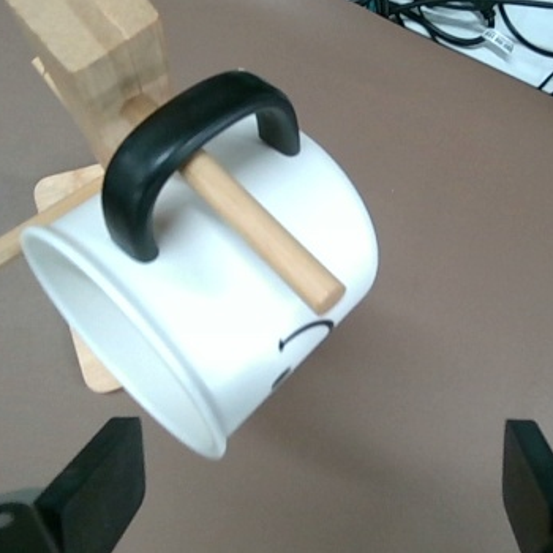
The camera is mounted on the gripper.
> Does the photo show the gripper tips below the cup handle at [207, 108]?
yes
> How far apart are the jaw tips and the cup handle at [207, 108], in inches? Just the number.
4
